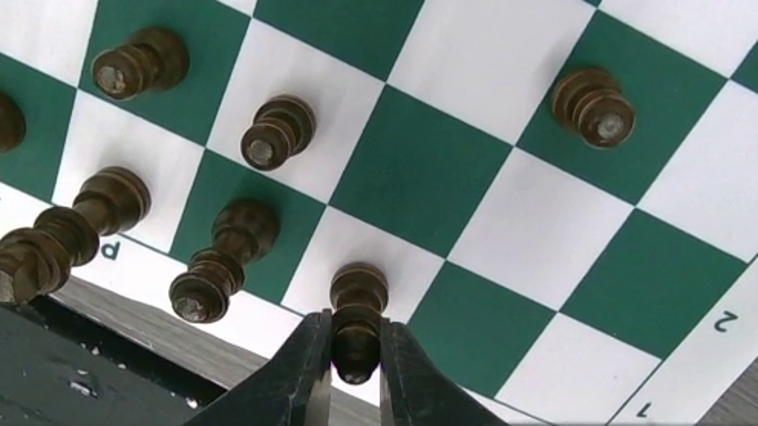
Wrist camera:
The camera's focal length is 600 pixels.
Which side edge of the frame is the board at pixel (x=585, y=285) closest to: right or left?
Right.

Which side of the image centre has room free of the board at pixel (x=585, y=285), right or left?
Left.

